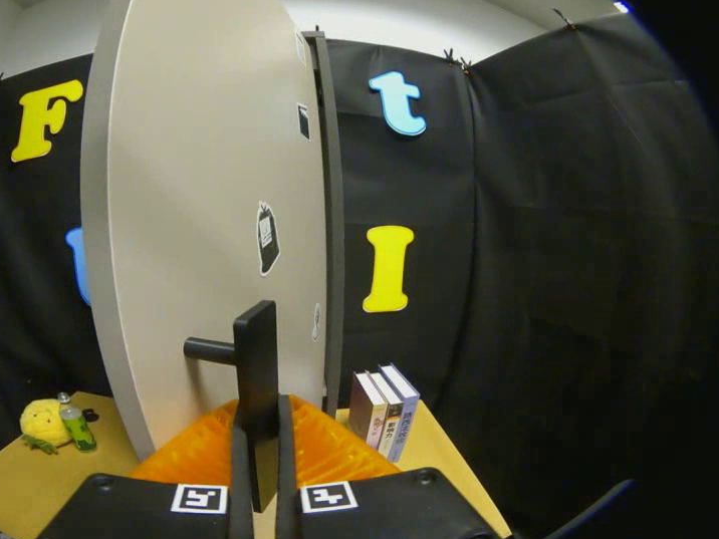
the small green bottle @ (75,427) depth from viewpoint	44.4 centimeters
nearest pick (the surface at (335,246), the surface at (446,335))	The surface at (335,246)
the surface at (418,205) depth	104.4 centimeters
